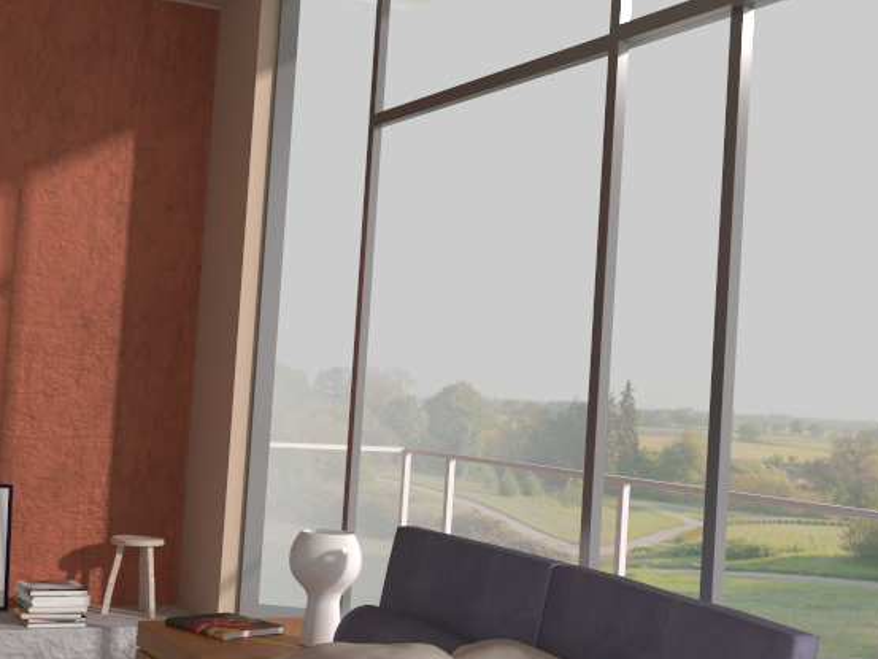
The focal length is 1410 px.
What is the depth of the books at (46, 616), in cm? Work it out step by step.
Edges: (19, 615), (85, 618)
Actual span ≈ 28.7 cm
Span in pixels = √((85 − 19)² + (618 − 615)²) = 66 px
Distance = focal length × actual span / span in pixels = 1410 × 28.7 / 66 = 613.1 cm
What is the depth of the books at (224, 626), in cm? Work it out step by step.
Edges: (167, 626), (283, 626)
Actual span ≈ 36.4 cm
Span in pixels = 283 − 167 = 116 px
Distance = focal length × actual span / span in pixels = 1410 × 36.4 / 116 = 442.4 cm
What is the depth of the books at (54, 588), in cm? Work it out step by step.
Edges: (13, 589), (87, 589)
Actual span ≈ 31.9 cm
Span in pixels = 87 − 13 = 74 px
Distance = focal length × actual span / span in pixels = 1410 × 31.9 / 74 = 607.8 cm
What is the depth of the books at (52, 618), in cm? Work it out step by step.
Edges: (19, 617), (86, 620)
Actual span ≈ 28.9 cm
Span in pixels = √((86 − 19)² + (620 − 617)²) = 67 px
Distance = focal length × actual span / span in pixels = 1410 × 28.9 / 67 = 608.2 cm
